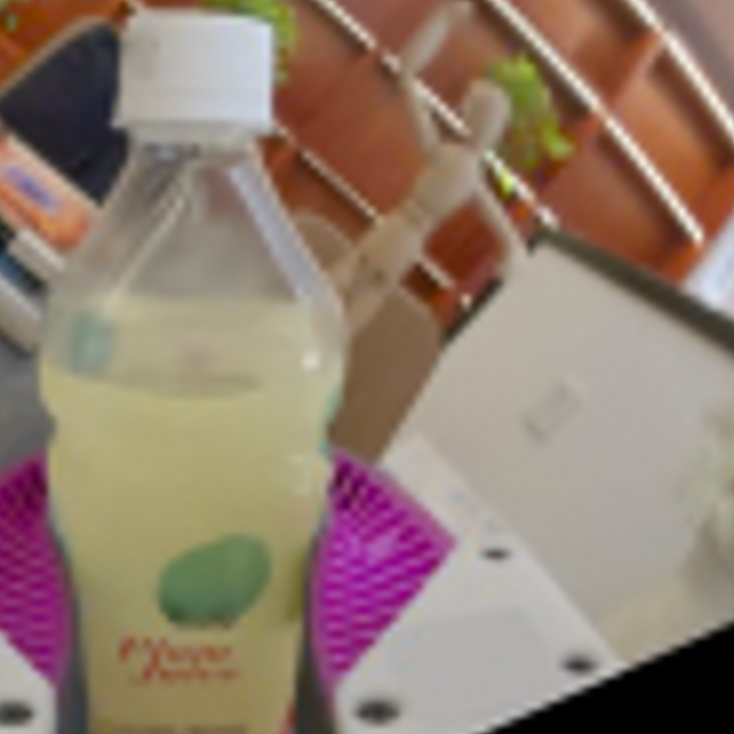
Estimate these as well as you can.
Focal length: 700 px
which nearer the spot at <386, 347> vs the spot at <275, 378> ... The spot at <275, 378>.
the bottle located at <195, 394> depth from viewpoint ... 9.5 cm.
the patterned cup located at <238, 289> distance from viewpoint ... Not in view.
